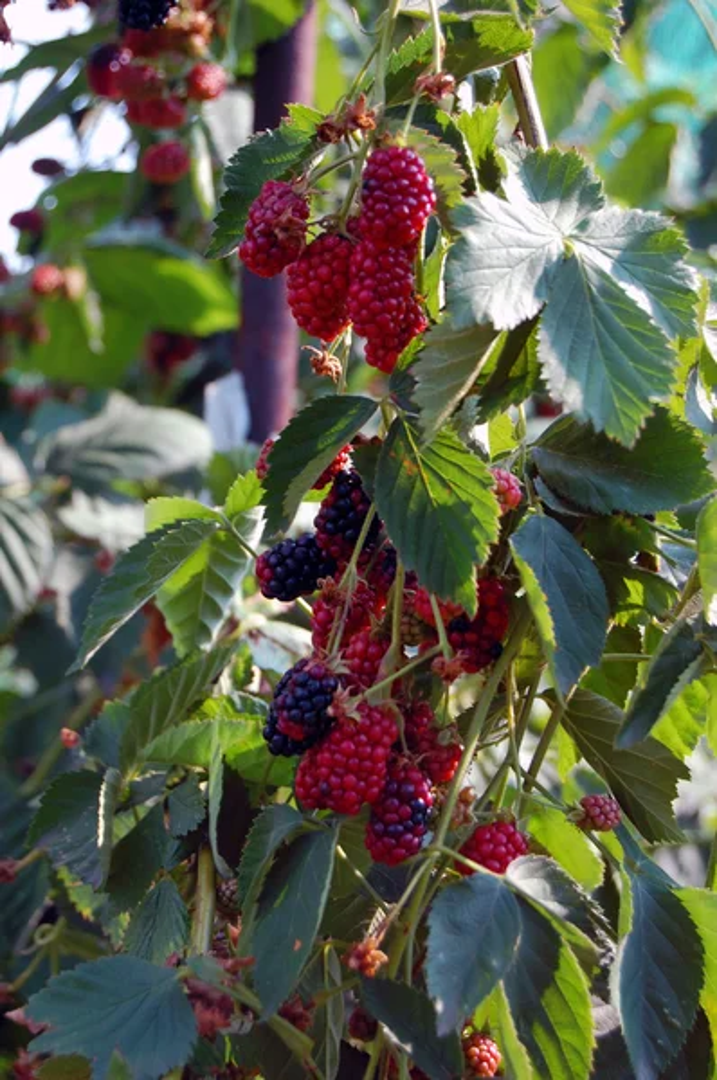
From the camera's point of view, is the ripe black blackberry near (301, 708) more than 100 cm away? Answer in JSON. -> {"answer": false}
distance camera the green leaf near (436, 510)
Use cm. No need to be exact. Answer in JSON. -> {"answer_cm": 49}
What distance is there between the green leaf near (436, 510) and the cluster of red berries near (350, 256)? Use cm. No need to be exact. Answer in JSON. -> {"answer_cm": 7}
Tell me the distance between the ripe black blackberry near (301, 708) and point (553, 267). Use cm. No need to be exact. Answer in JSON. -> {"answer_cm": 12}
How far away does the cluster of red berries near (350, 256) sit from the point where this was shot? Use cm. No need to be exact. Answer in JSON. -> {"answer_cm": 50}
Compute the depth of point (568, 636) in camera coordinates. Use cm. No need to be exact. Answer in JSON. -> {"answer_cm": 49}
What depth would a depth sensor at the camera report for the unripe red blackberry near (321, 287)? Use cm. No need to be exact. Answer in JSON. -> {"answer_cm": 51}
